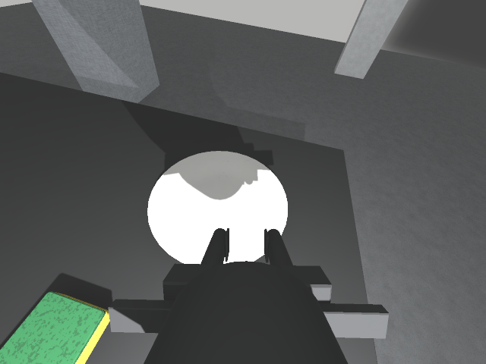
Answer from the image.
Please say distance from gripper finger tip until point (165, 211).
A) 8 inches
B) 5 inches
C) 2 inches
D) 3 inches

A

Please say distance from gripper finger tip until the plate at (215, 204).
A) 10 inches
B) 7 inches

B

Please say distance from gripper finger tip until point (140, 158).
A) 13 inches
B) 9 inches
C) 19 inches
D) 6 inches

A

